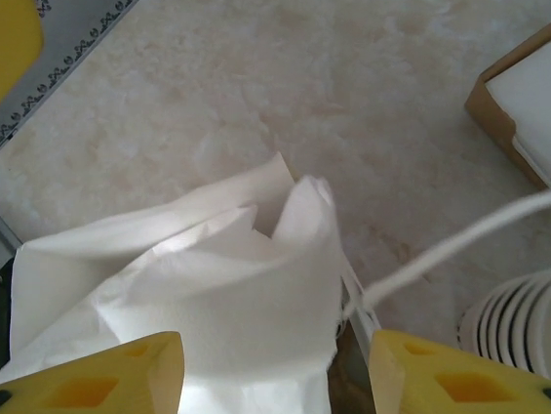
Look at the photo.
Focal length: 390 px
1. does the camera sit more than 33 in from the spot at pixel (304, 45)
No
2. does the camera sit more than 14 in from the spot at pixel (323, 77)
Yes
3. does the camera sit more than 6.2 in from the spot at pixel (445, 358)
No
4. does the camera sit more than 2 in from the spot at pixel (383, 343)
Yes
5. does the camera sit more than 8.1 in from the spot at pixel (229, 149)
Yes
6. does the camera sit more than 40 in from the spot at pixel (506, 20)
No
